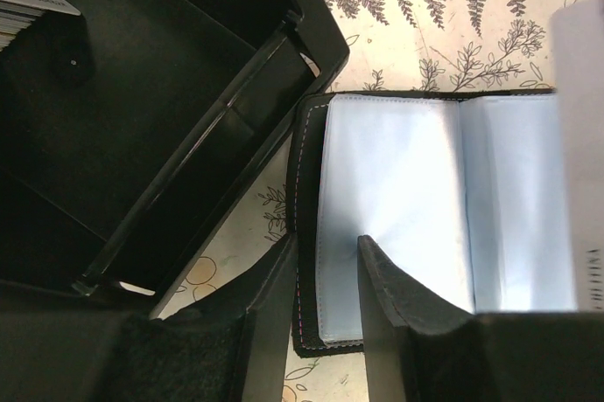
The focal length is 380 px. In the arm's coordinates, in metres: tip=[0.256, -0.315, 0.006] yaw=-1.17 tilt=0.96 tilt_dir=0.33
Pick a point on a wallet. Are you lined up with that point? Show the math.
Wallet: at (425, 169)
Where the gripper would land if it went straight down: (328, 243)
Error right in the picture ≈ 0.038 m
Error up in the picture ≈ 0.029 m
Picture right, in the arm's axes = (cos(yaw), sin(yaw)) = (cos(-1.17), sin(-1.17)) = (0.390, -0.921)
Picture up, in the arm's axes = (-sin(yaw), cos(yaw)) = (0.921, 0.390)
Move = error right × picture right + error up × picture up = 0.038 × (0.390, -0.921) + 0.029 × (0.921, 0.390) = (0.042, -0.024) m
Goal = tip + move = (0.256, -0.315) + (0.042, -0.024) = (0.298, -0.339) m
Distance to move = √(0.042² + (-0.024)²) = 0.048 m
Lined up (within 0.02 m)? 0.048 ≥ 0.02, so no
